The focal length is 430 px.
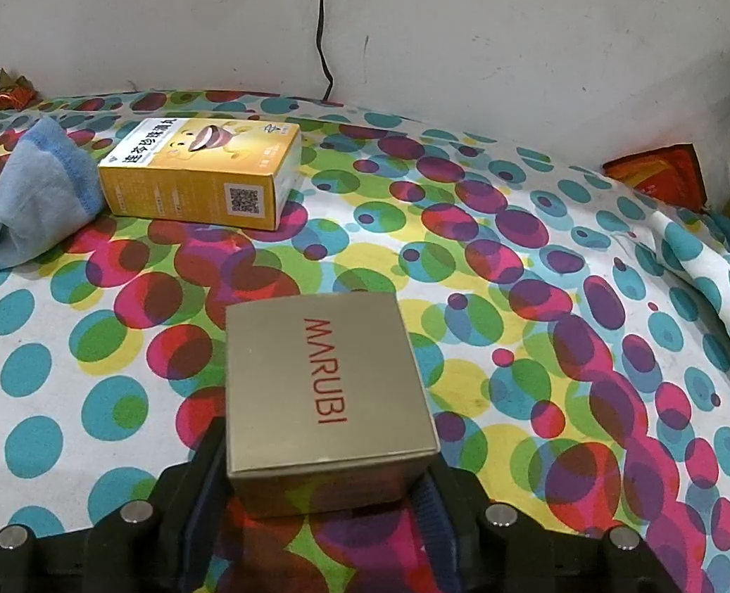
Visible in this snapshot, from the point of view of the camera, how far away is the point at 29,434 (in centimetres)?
10.7

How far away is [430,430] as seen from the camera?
8.6cm

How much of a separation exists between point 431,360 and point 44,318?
152 mm

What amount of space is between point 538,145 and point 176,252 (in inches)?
9.52

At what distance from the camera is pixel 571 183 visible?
0.820ft

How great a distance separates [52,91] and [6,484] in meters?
0.366

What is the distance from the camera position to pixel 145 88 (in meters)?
0.287

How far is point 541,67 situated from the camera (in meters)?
0.233

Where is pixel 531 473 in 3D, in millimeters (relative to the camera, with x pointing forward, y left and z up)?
(123, -54, -55)

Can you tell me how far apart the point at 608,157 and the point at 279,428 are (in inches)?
11.57

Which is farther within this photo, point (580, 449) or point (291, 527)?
point (580, 449)

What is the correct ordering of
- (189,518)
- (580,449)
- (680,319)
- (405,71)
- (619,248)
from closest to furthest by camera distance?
(189,518), (580,449), (680,319), (619,248), (405,71)

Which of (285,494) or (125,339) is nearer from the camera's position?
(285,494)

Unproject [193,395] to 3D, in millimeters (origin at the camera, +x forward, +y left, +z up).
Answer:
(128, 55, -32)

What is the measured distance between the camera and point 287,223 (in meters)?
0.189

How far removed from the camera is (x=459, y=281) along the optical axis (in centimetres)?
17.7

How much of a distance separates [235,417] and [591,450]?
120mm

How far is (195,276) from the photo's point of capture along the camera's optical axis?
162mm

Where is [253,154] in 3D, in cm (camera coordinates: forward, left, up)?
(17.3, 4.6, 6.1)

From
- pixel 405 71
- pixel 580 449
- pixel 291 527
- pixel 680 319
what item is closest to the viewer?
pixel 291 527

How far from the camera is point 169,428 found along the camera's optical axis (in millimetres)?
119

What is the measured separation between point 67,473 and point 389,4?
286 mm
